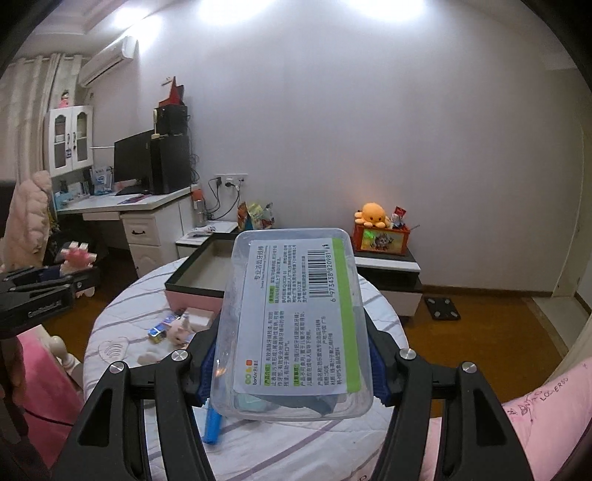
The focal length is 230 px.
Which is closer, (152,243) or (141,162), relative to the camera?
(152,243)

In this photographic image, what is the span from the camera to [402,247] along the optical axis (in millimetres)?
1252

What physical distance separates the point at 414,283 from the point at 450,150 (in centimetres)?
91.3

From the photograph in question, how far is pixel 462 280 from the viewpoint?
4.840 feet

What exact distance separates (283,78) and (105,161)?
187.8 centimetres

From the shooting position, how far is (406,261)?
1204mm

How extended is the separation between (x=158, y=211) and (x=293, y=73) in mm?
1166

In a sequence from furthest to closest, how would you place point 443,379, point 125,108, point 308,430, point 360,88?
point 125,108
point 360,88
point 308,430
point 443,379

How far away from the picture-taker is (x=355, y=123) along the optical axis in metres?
1.182

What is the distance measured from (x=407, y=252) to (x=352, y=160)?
0.665 metres

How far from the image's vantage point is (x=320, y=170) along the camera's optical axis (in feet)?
4.436

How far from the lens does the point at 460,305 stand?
1.394 meters

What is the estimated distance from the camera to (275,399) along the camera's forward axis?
68mm

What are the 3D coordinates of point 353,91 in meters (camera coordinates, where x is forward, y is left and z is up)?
(1.091, -0.375, 0.981)

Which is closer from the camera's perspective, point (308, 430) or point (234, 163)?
point (308, 430)

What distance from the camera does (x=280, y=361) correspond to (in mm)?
77

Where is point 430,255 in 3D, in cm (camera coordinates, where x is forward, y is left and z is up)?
(145.2, -102.0, -1.5)

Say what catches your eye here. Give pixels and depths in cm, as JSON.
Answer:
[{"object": "doll", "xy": [181, 329], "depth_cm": 28.8}, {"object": "blue tube", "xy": [212, 425], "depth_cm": 18.0}, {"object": "printed label", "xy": [296, 326], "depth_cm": 8.6}]
